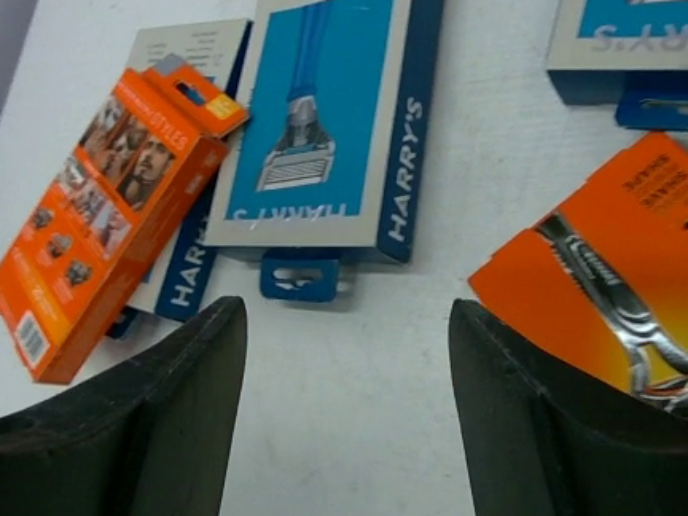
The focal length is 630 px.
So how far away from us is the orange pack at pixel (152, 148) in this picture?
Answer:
The orange pack at pixel (152, 148) sits 358 mm from the camera.
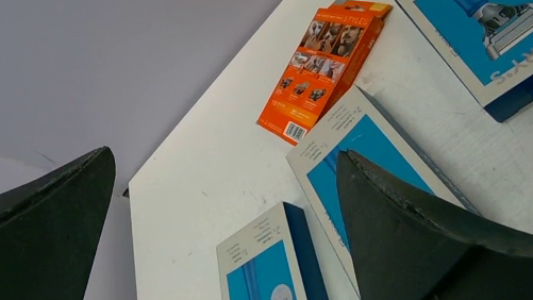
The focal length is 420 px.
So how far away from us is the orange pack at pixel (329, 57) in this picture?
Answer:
The orange pack at pixel (329, 57) sits 495 mm from the camera.
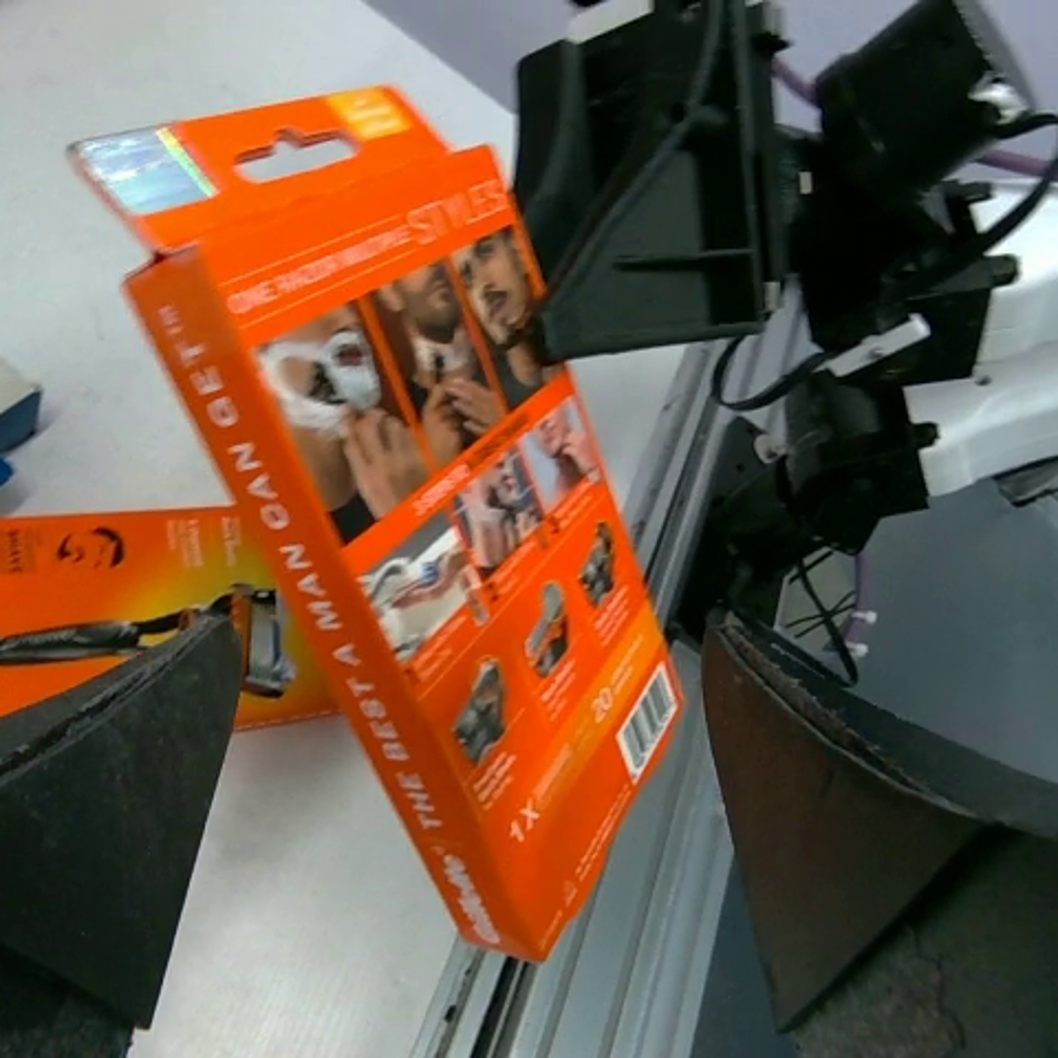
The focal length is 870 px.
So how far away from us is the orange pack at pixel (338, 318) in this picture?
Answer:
The orange pack at pixel (338, 318) sits 169 mm from the camera.
